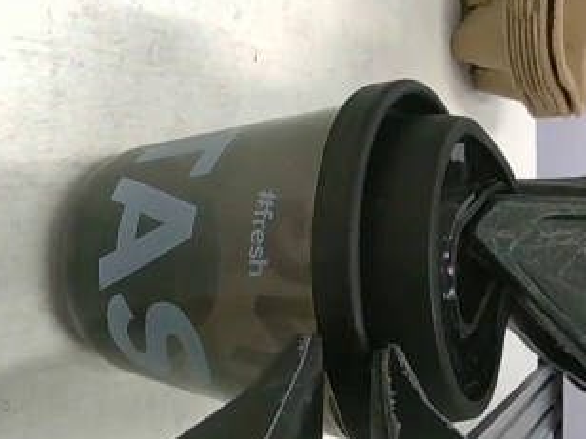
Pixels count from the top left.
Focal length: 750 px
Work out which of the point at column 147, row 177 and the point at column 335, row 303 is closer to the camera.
the point at column 335, row 303
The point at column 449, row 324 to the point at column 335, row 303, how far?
35 millimetres
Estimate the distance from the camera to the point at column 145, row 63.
238 millimetres
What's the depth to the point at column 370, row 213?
151 millimetres
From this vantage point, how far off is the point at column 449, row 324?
163 millimetres
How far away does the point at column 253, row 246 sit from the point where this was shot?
154 millimetres
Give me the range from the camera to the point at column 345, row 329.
141 millimetres
